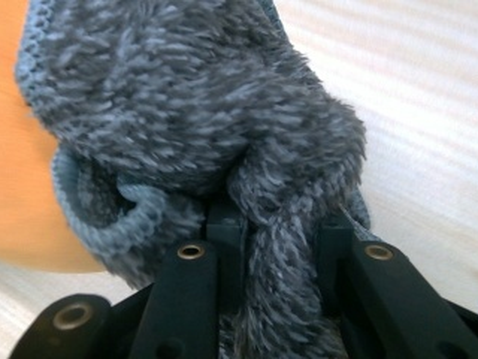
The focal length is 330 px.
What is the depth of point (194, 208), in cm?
8.5
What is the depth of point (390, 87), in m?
0.164
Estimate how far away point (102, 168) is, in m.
0.085
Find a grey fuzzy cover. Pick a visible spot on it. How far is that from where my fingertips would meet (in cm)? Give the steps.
Where the fingertips would meet: at (264, 198), depth ≈ 11.2 cm
Grey fuzzy cover: at (177, 94), depth ≈ 7.1 cm
Forward = object depth − fingertip depth = 7.1 − 11.2 = -4.1 cm
Right of the fingertips ≈ -2.2 cm
Down from the fingertips ≈ -2.5 cm
Straight-line distance = √(forward² + right² + down²) = √((-4.1)² + (-2.2)² + (-2.5)²) = 5.3 cm
